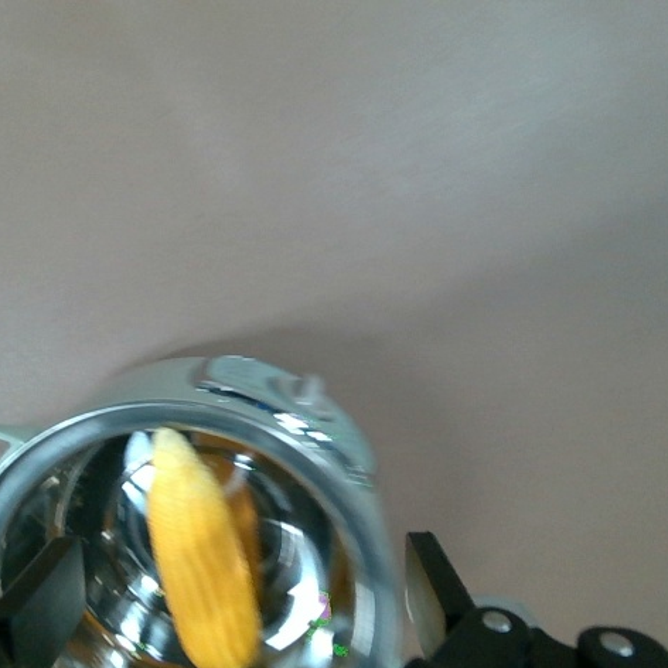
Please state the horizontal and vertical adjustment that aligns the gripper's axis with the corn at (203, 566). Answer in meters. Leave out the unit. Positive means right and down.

-0.032, 0.078

